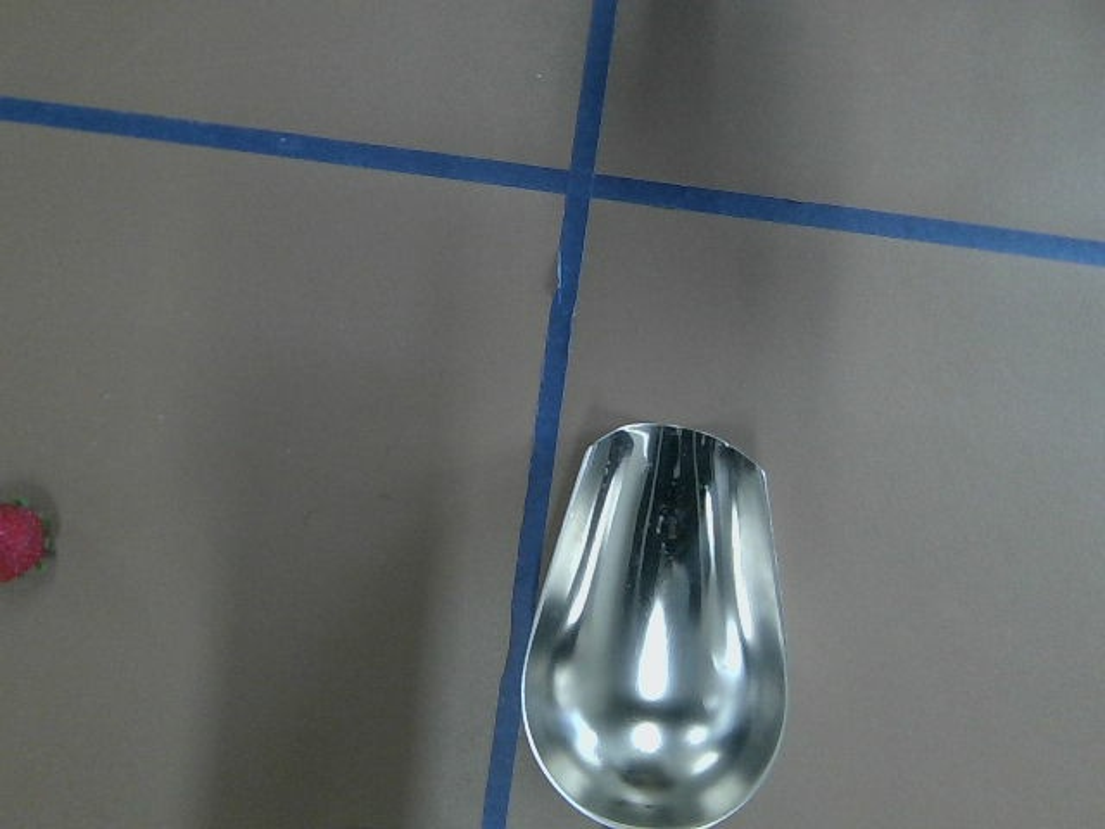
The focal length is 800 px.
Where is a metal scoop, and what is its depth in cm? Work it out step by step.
Pixel: (656, 641)
Opposite edges: (534, 626), (782, 626)
Apparent size = 782 - 534 = 248 px
Real size ≈ 9.8 cm
Depth = focal length * real size / apparent size = 800 * 9.8 / 248 = 31.6 cm
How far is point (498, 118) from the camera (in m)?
0.33
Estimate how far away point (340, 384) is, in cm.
33.0
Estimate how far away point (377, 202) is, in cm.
33.0
